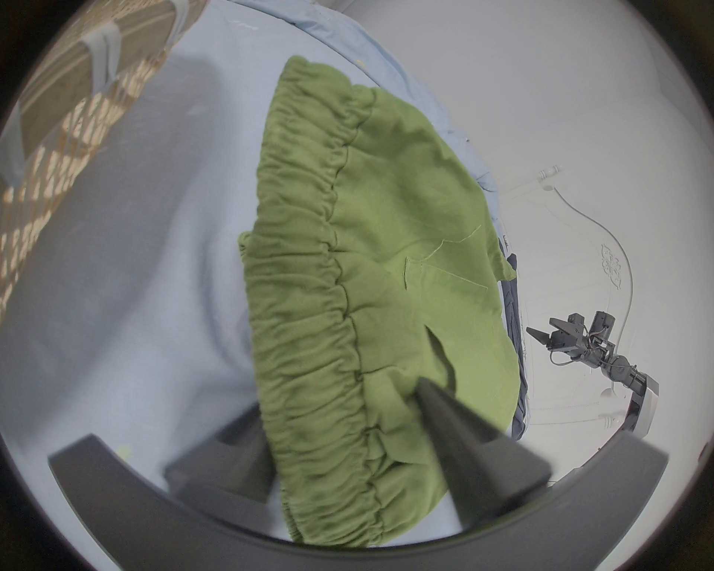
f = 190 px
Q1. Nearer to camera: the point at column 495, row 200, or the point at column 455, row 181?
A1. It looks like the point at column 455, row 181 is nearer.

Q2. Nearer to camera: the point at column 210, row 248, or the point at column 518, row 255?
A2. It looks like the point at column 210, row 248 is nearer.

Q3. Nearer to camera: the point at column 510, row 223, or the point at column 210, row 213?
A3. It looks like the point at column 210, row 213 is nearer.

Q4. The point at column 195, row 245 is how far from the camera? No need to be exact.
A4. The camera is 6 cm from the point at column 195, row 245.

